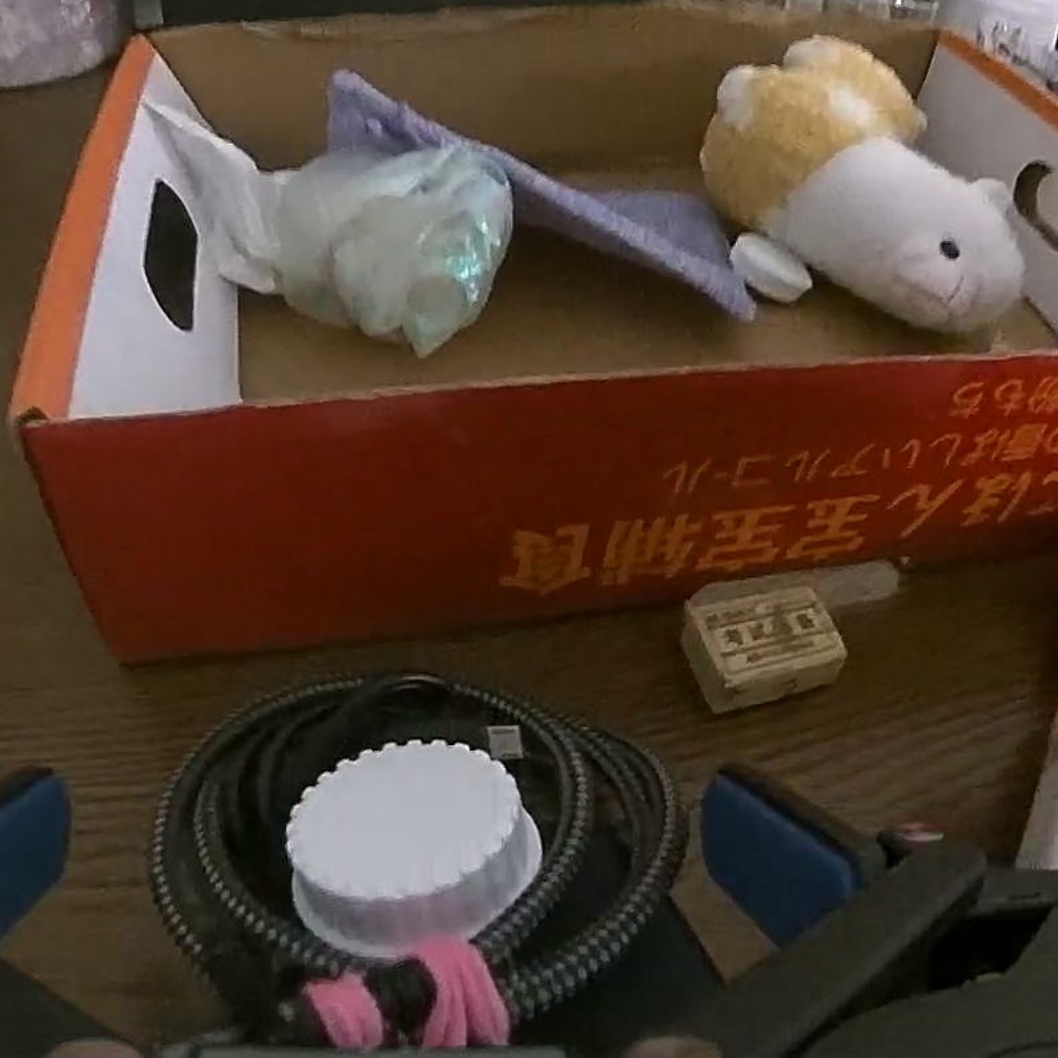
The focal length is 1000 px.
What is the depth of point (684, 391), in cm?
17.1
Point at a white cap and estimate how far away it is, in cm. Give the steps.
Pixel: (411, 837)
Edges: (292, 879), (529, 813)
Apparent span = sqrt((529 - 292)**2 + (879 - 813)**2) = 246 px
Physical span ~ 3.7 cm
Distance = focal length * physical span / apparent span = 1000 * 3.7 / 246 = 15.0 cm
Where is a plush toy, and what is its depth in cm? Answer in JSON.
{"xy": [860, 197], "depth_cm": 27.7}
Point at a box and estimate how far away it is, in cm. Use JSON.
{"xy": [529, 519], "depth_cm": 19.3}
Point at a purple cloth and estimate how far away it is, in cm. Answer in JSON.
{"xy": [596, 212], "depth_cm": 27.3}
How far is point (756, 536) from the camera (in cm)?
20.5
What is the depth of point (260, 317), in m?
0.302
